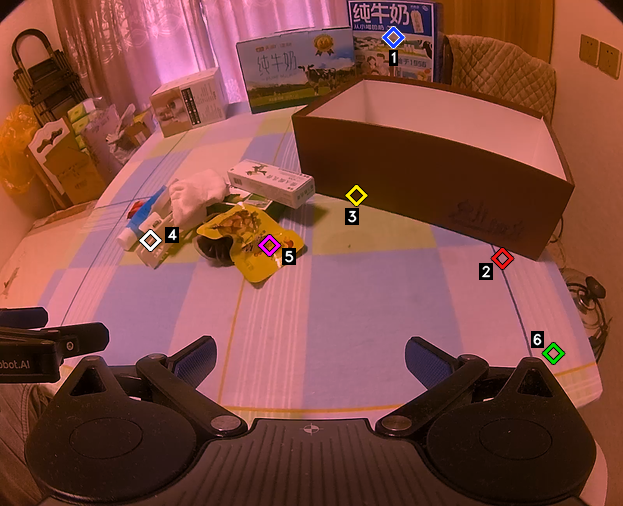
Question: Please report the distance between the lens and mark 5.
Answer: 33.5 cm.

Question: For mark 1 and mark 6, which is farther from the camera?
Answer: Mark 1.

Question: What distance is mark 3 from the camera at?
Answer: 37.6 cm.

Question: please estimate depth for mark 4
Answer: 35.0 cm.

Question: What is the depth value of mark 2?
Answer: 29.5 cm.

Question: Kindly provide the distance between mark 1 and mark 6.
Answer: 70.6 cm.

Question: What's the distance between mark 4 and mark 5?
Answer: 17.0 cm.

